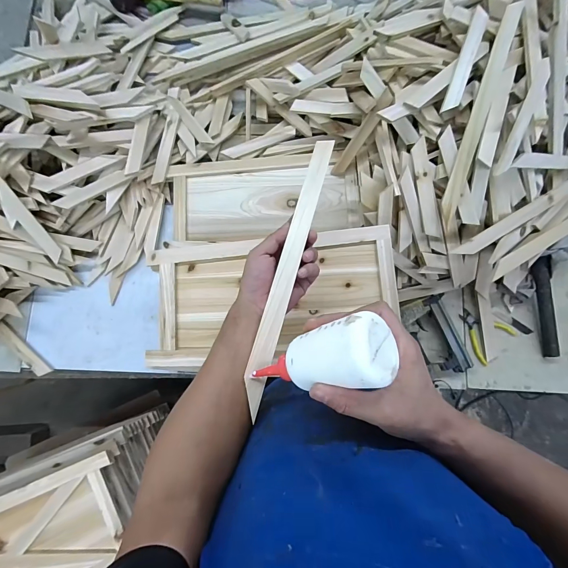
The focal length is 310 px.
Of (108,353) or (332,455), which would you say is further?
(108,353)

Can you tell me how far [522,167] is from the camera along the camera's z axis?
597 mm

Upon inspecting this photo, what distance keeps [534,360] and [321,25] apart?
890 mm

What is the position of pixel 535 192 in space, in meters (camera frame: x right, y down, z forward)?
(0.506, -0.183, 0.630)

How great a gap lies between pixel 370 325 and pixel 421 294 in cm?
51.7

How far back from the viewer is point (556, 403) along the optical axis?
1.278m

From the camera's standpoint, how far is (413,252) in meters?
0.673

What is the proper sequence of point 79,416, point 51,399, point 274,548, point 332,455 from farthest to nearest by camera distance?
point 51,399, point 79,416, point 332,455, point 274,548

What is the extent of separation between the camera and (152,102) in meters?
0.693

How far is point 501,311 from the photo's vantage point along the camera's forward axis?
0.710 meters

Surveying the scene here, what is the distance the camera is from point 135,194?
0.727m

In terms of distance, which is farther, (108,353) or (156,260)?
(108,353)

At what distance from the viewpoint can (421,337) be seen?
2.348ft

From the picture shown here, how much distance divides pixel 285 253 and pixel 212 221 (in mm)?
362

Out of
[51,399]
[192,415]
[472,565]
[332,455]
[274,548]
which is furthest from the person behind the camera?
[51,399]

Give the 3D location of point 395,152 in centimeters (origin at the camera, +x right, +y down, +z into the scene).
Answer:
(22.9, -26.9, 64.3)

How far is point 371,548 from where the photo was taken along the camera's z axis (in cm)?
20.1

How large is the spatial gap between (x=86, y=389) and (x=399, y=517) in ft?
4.317

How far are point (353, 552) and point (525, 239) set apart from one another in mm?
675

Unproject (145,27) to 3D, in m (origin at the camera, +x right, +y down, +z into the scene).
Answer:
(-0.348, -0.645, 0.789)

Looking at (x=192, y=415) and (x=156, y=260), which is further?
(x=156, y=260)

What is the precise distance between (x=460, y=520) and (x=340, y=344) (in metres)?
0.149

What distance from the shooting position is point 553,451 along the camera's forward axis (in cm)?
126.9
